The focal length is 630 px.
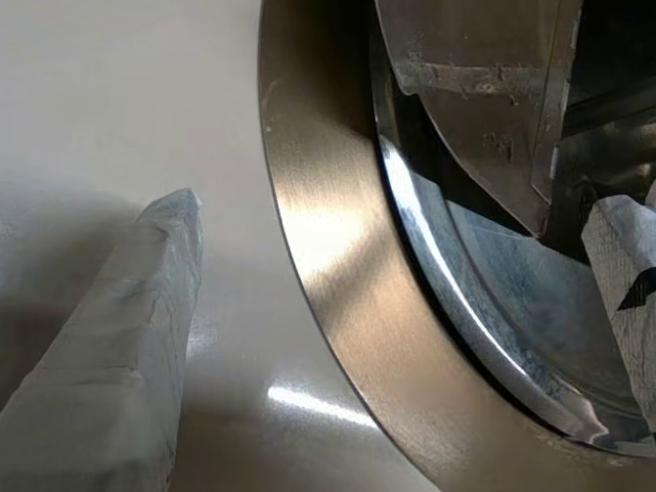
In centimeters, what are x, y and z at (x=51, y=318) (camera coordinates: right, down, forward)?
(-6.3, 1.6, 14.6)

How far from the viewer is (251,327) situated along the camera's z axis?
164 mm

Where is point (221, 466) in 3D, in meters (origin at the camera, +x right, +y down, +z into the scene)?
(-0.027, 0.055, 0.161)

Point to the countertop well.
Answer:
[325, 200]

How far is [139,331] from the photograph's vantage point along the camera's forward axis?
0.085m

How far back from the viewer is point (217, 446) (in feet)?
0.527

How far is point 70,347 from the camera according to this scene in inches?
3.27

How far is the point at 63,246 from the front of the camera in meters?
0.148

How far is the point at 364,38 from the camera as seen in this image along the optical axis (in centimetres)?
18.8

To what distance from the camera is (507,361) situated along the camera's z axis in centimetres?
18.7

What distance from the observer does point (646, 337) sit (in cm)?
9.6
